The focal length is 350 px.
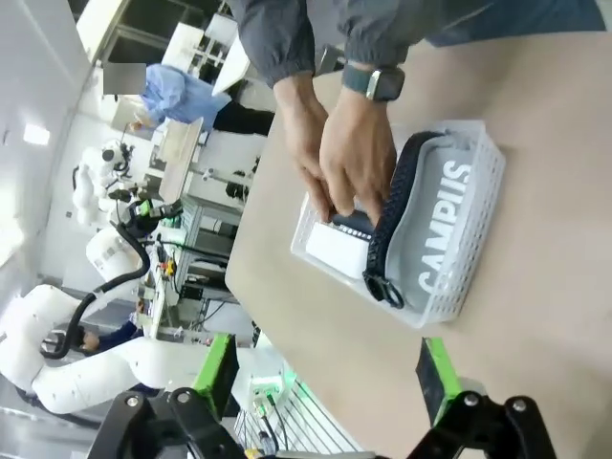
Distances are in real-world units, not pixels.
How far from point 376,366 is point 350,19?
1.365 ft

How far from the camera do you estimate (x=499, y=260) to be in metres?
0.328

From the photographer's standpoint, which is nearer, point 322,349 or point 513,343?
point 513,343

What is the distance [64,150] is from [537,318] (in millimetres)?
5381

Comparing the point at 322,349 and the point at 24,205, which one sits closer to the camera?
the point at 322,349

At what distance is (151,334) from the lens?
2097 millimetres

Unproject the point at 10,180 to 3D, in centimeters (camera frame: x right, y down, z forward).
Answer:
(-299.8, -57.8, 255.7)

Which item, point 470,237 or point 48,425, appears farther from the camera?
point 48,425

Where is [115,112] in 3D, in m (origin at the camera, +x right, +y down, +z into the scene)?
(-2.758, -1.802, 4.259)

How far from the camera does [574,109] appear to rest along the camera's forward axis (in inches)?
10.68

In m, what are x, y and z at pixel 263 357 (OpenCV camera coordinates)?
(-0.112, 0.309, 0.857)

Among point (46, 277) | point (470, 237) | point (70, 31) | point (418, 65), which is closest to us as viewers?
point (470, 237)

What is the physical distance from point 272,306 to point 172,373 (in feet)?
0.876

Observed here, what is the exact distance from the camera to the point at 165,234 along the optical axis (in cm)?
203.6

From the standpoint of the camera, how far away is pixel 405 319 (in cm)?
32.7

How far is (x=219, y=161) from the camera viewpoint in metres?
4.319

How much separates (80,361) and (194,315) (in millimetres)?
1679

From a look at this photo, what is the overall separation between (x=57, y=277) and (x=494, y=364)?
5.572 meters

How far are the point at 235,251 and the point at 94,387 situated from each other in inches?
20.63

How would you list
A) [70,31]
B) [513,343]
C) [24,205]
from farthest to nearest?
[24,205] > [70,31] > [513,343]

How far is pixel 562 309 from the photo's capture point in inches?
10.08

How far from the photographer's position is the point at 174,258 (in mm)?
2049

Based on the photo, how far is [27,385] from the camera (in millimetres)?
541
